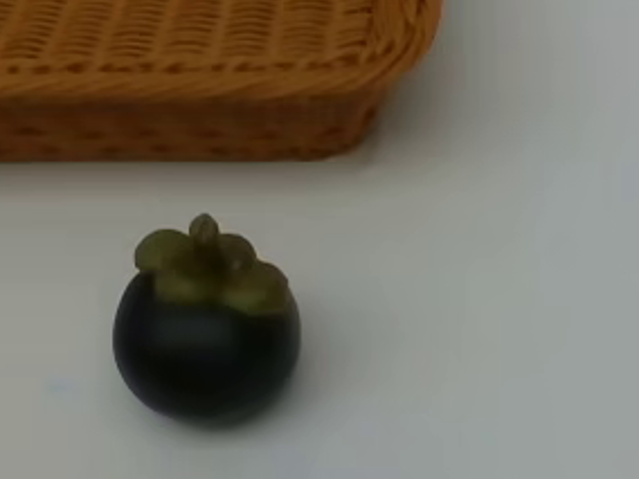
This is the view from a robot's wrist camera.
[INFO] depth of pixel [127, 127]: 53.6 centimeters
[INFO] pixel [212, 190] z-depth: 54.8 centimeters
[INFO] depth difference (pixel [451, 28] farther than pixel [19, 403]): 12.8 centimeters
